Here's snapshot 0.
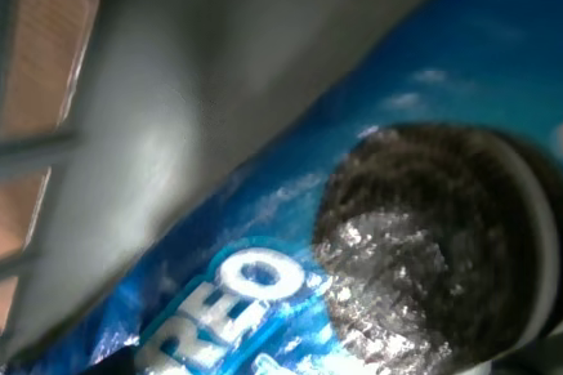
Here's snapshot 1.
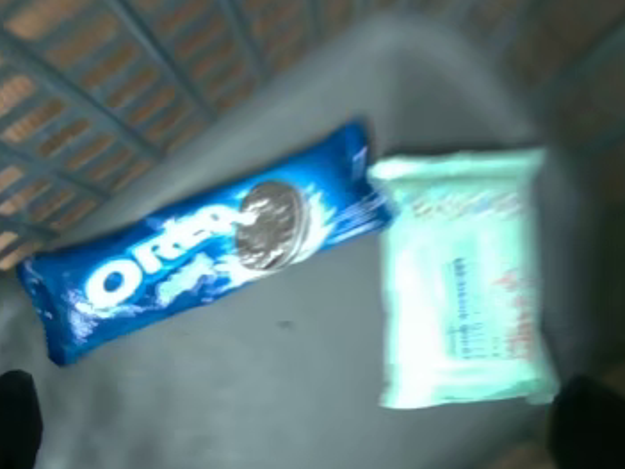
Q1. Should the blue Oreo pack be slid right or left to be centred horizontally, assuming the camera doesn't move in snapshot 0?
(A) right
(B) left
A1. B

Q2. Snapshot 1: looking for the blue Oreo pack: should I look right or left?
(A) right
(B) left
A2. B

